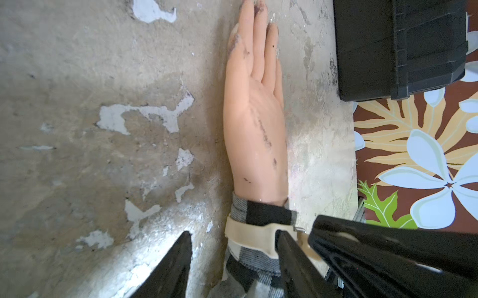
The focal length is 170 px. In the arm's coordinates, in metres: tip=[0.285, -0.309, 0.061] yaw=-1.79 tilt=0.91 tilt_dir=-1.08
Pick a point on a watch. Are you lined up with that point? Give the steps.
Watch: at (248, 228)
Going straight down, the gripper lands at: (192, 218)
Error right in the image ≈ 0.027 m
Error up in the image ≈ -0.004 m
Image right, in the arm's axes = (cos(yaw), sin(yaw)) = (cos(-1.79), sin(-1.79)) = (-0.217, -0.976)
Image up, in the arm's axes = (-sin(yaw), cos(yaw)) = (0.976, -0.217)
Move = error right × image right + error up × image up = 0.027 × (-0.217, -0.976) + (-0.004) × (0.976, -0.217) = (-0.010, -0.025) m
Target = tip + move = (0.285, -0.309) + (-0.010, -0.025) = (0.275, -0.334) m
Distance to move = √((-0.010)² + (-0.025)²) = 0.027 m
Lined up (within 0.02 m)? 0.027 ≥ 0.02, so no
